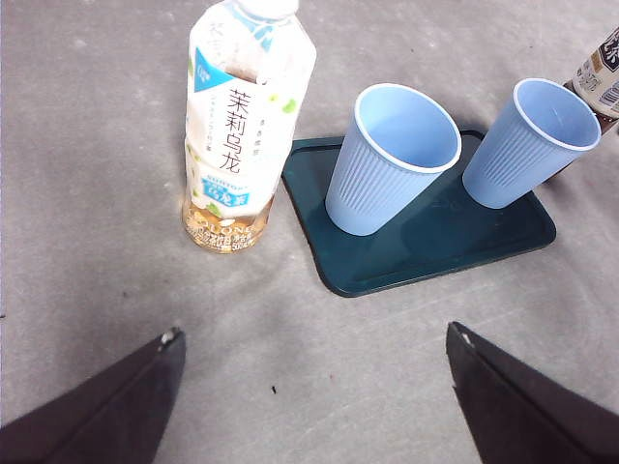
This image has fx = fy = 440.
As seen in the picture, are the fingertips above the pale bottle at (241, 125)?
no
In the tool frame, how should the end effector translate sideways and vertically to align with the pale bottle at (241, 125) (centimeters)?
4.1 cm to the left, 4.3 cm up
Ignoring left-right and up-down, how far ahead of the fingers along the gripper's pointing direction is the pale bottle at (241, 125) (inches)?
about 5.2 in
